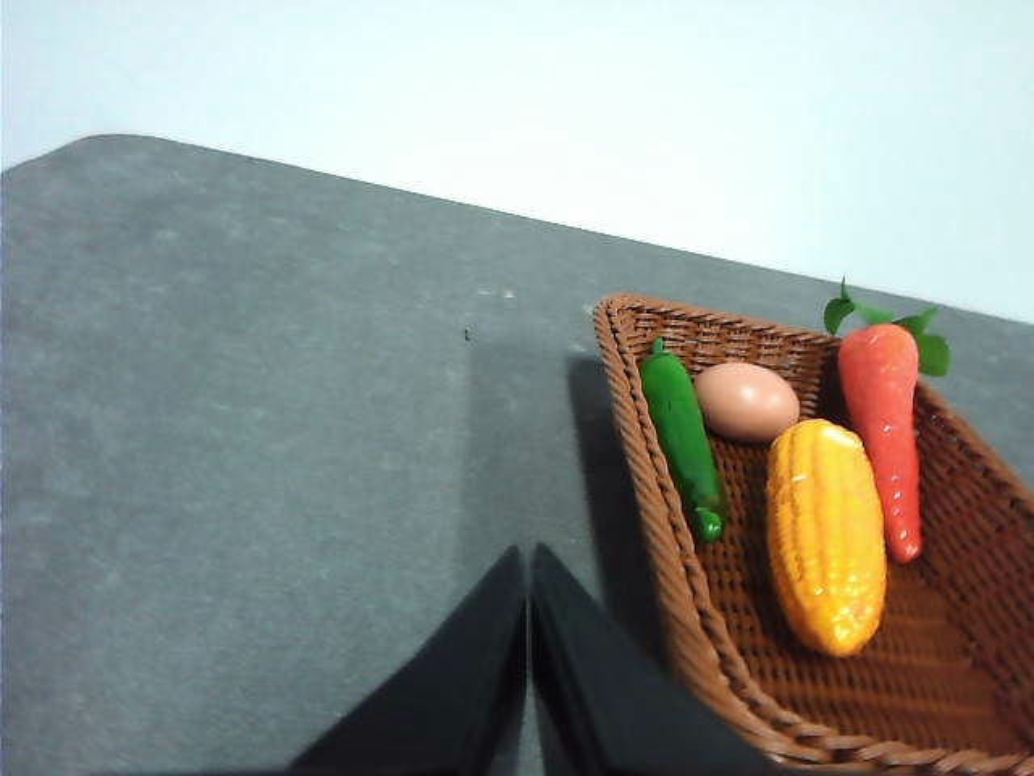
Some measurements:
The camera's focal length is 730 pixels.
Determine whether the corn is wider than 10 cm. Answer yes or no.

No.

Tell me which of the corn and the basket sits nearer to the lens.

basket

Let me check the distance from the carrot at (887, 438) to the basket at (668, 545). Report lengths in cm. Roughly is fine.

20

